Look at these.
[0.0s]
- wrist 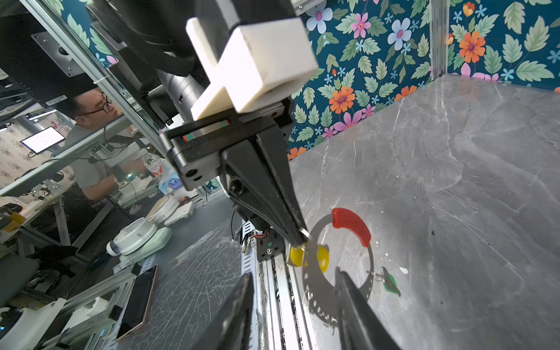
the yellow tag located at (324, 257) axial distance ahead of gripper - 40 mm.
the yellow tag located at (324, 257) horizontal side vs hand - Right.
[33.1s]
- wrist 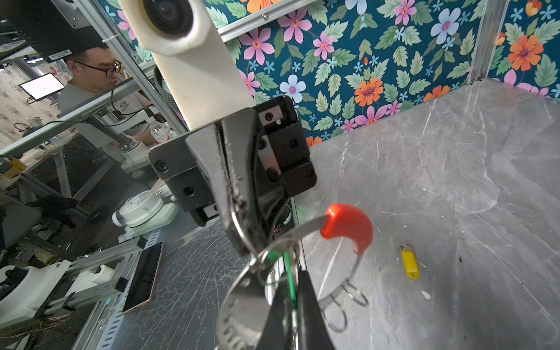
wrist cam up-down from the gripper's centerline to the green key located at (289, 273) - Up: 12 mm.
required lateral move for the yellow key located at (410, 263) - Right.
